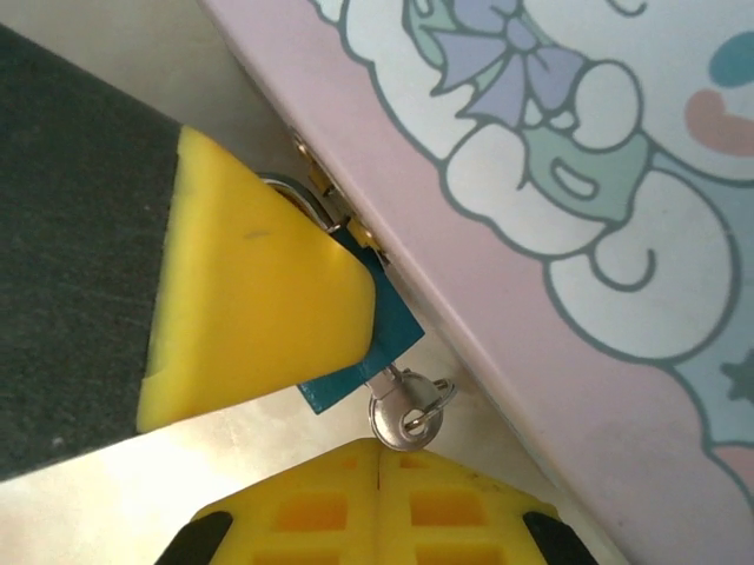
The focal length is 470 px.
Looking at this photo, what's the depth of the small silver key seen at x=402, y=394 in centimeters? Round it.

roughly 9 cm

